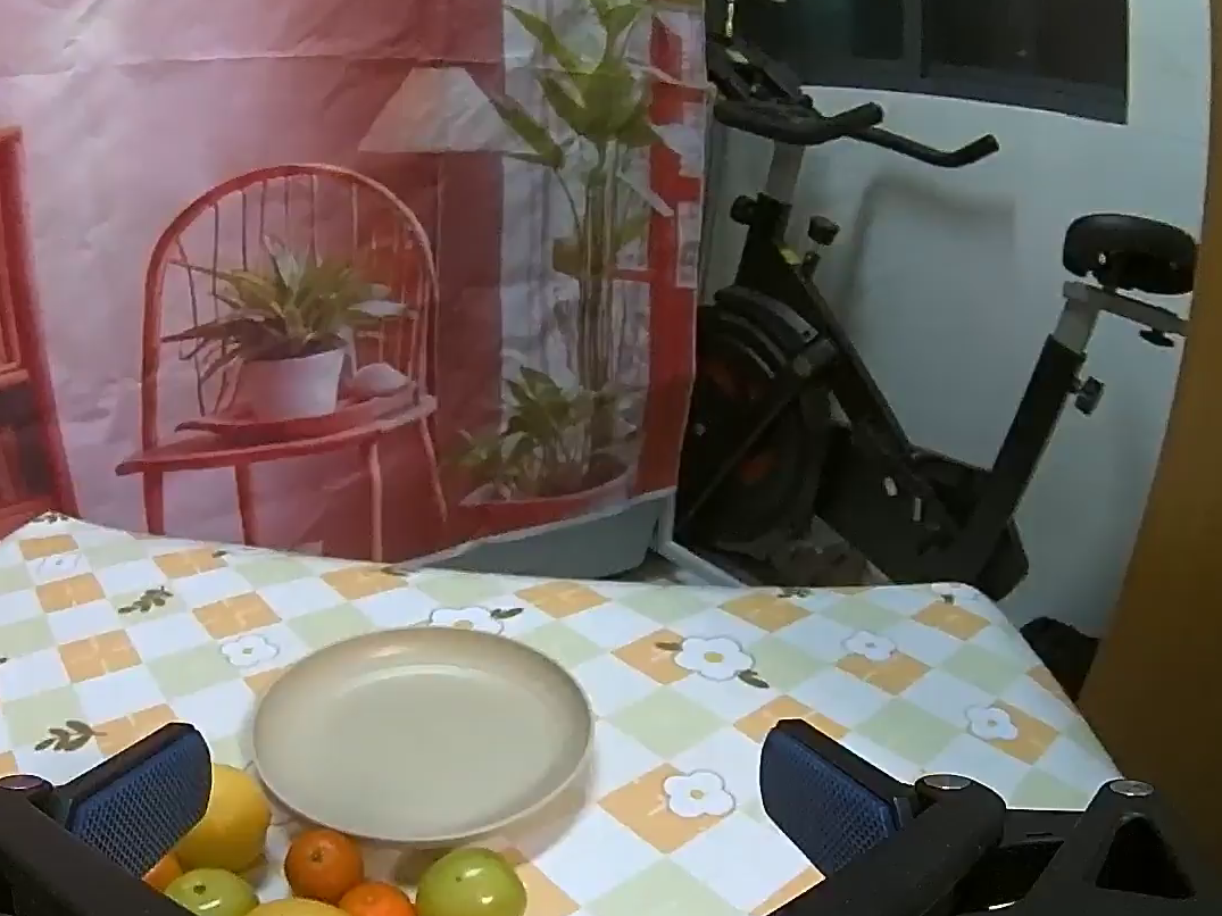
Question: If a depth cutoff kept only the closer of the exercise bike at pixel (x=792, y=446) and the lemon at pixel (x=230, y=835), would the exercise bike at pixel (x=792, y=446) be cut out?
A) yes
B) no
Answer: A) yes

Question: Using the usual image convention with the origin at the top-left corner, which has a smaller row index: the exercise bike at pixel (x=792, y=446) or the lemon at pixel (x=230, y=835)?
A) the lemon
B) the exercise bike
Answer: B) the exercise bike

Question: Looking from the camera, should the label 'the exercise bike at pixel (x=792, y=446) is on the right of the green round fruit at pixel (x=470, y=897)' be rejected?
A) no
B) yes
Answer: A) no

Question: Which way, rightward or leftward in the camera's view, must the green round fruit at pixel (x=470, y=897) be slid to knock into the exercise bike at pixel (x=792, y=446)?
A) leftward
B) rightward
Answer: B) rightward

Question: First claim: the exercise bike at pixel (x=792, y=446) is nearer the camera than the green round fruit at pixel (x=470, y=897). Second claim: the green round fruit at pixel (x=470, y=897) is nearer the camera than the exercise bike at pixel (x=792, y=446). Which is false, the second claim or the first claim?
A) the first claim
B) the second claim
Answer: A) the first claim

